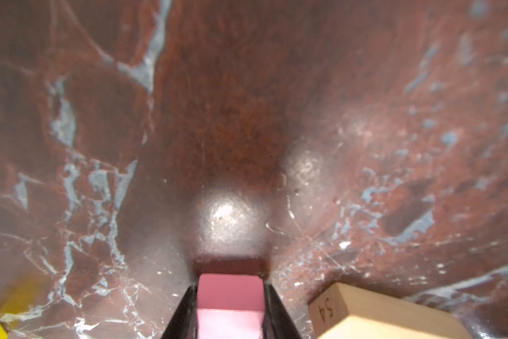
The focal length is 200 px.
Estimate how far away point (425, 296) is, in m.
0.104
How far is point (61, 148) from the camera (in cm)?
6.4
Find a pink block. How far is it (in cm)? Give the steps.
Position in the image: (230, 295)
Edges: (197, 315), (263, 315)
Span in pixels = 263 - 197 = 66 px
Actual span: about 2.7 cm
Distance = focal length * actual span / span in pixels = 200 * 2.7 / 66 = 8.2 cm
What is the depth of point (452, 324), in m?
0.103
